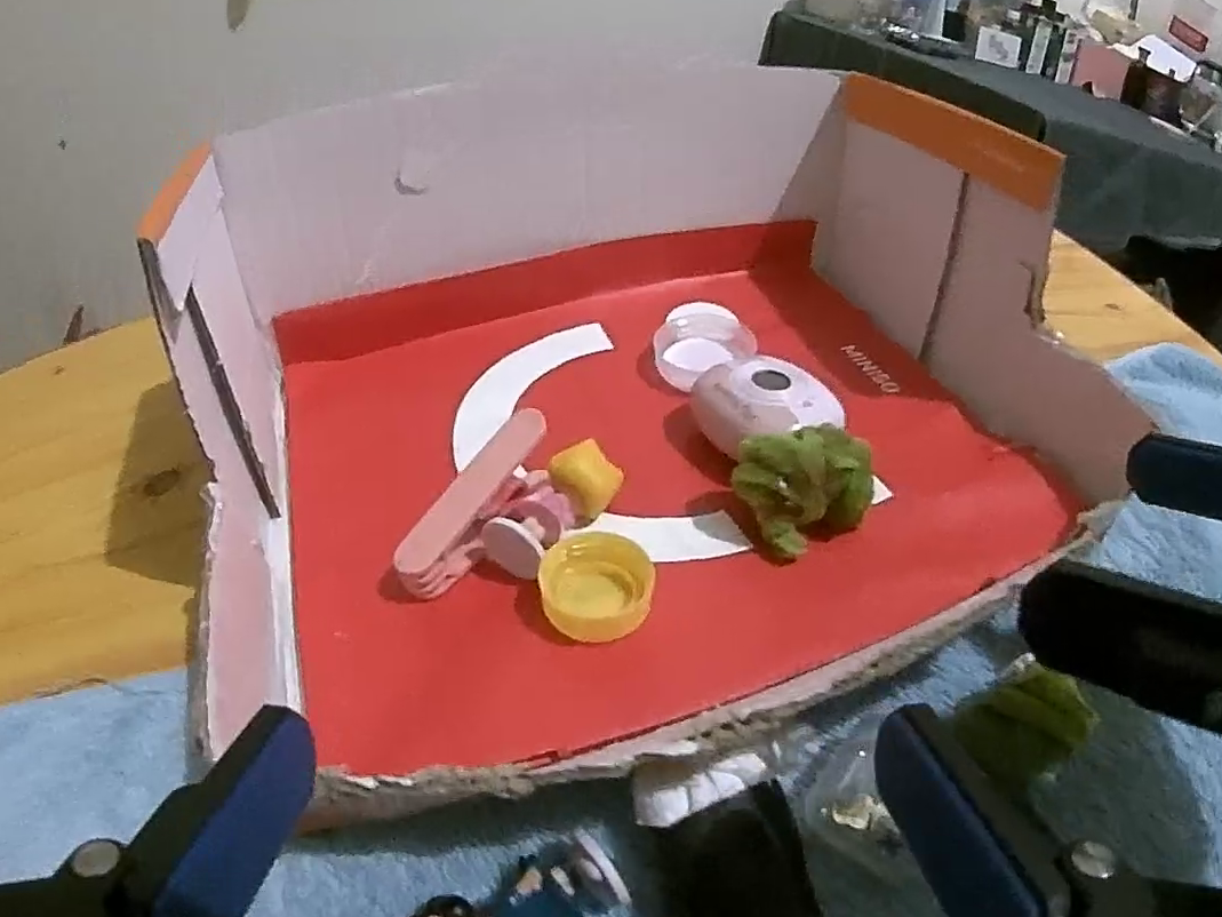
Operator: Split the photo with one vertical cut so the yellow cap at (594, 579) and the green fuzzy toy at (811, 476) land in different parts: is the yellow cap at (594, 579) in the right or left part?
Options: right | left
Robot: left
Operator: Reading this image like a line of English text, which would you reach first, the green fuzzy toy or the yellow cap at (594, 579)?
Options: the green fuzzy toy | the yellow cap
Robot: the yellow cap
